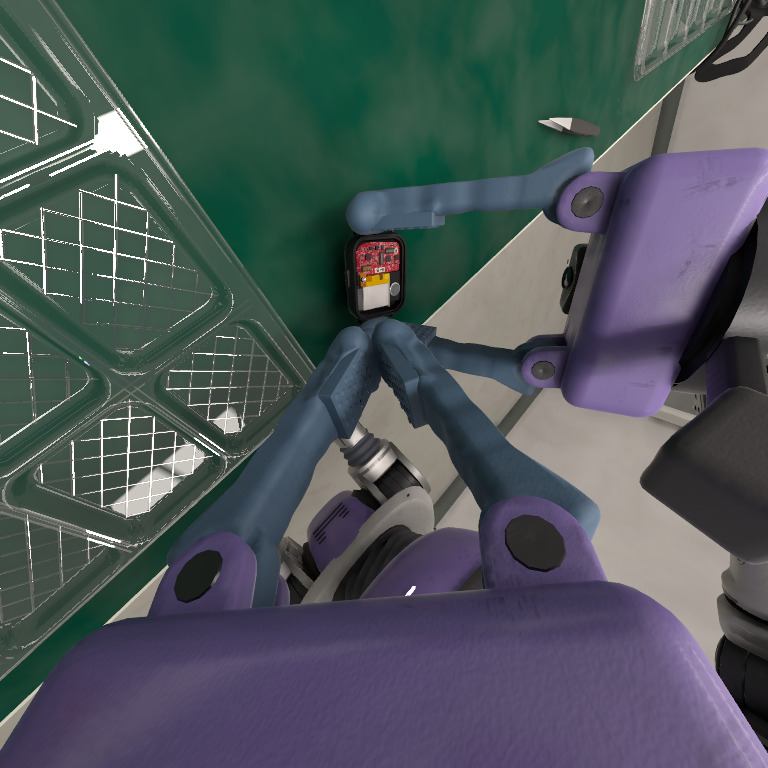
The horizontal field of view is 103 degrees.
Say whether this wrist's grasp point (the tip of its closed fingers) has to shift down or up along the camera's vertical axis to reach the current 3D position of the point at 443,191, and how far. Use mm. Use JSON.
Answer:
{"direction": "up", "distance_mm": 62}

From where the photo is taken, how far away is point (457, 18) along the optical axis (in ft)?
0.545

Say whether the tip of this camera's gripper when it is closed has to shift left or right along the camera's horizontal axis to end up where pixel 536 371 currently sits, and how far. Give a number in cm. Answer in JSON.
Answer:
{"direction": "right", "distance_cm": 7.1}

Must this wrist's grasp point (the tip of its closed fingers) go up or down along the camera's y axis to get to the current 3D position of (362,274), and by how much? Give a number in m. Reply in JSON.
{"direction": "up", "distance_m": 0.040}

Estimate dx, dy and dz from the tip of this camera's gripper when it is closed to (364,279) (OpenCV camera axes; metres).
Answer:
(-0.007, -0.038, 0.019)

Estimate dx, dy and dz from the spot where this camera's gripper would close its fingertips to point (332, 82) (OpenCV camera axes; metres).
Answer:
(-0.020, -0.122, 0.003)

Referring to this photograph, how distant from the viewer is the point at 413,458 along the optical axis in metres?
1.744

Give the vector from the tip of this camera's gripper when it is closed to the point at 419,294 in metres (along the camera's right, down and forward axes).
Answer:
(0.029, -0.051, 0.089)

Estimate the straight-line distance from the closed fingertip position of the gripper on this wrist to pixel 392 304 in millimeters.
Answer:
59

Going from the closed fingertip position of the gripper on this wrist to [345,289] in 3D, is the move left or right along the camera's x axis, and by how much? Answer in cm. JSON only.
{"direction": "left", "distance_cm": 2.0}

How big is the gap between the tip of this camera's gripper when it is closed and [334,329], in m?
0.061

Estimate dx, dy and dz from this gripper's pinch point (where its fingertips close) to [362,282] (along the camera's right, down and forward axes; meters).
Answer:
(-0.008, -0.037, 0.020)

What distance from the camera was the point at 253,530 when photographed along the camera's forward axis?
0.073m

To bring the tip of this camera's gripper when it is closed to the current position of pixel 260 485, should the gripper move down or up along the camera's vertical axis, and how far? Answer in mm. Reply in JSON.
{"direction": "down", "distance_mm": 41}

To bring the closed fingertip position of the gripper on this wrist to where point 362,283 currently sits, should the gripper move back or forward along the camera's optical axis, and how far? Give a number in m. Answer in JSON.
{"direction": "forward", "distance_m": 0.020}

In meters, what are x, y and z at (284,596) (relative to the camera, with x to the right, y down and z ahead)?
(-0.024, 0.051, 0.073)

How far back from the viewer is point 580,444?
208.9 centimetres
